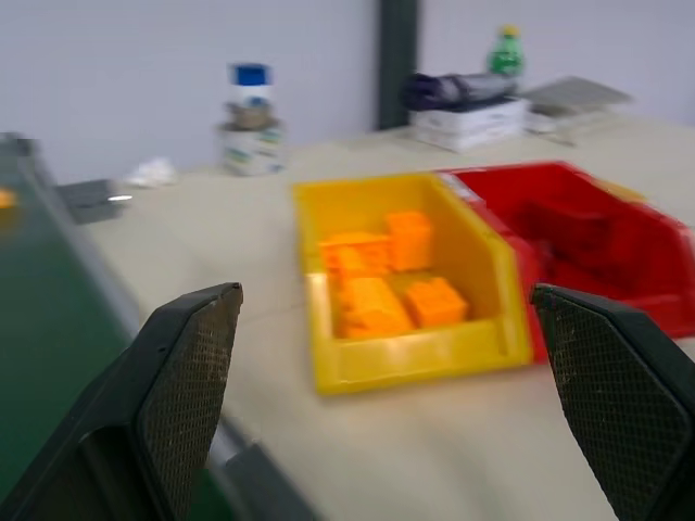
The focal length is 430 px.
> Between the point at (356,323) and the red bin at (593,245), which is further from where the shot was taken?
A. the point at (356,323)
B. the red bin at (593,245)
B
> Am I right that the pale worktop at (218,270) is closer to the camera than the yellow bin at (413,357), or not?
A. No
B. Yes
A
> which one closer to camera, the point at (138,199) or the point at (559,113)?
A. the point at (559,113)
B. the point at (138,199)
B
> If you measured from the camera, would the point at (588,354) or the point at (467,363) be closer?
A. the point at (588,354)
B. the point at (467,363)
A
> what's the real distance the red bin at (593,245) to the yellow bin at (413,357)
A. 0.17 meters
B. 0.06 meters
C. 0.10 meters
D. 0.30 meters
A
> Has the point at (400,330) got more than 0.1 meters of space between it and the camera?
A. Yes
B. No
A
